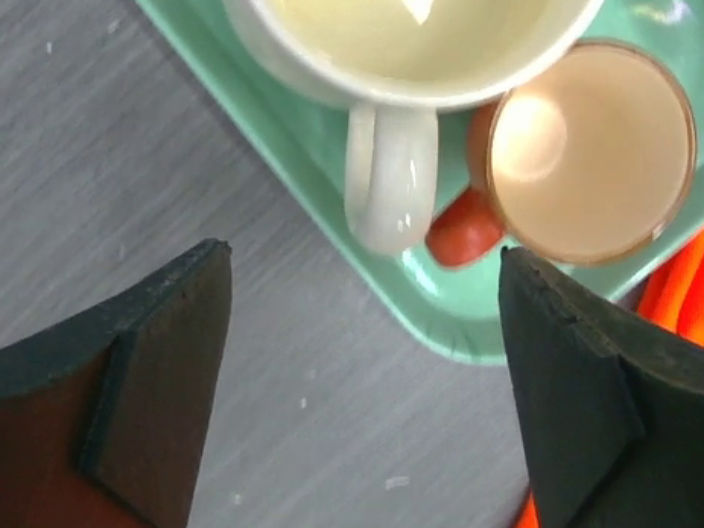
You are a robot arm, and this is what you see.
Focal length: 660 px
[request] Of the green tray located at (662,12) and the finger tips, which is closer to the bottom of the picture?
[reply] The finger tips are nearer the bottom of the picture than the green tray located at (662,12).
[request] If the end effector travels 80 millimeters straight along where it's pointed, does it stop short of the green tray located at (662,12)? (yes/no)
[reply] yes
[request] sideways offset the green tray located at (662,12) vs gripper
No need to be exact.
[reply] It's 0.11 meters to the right.
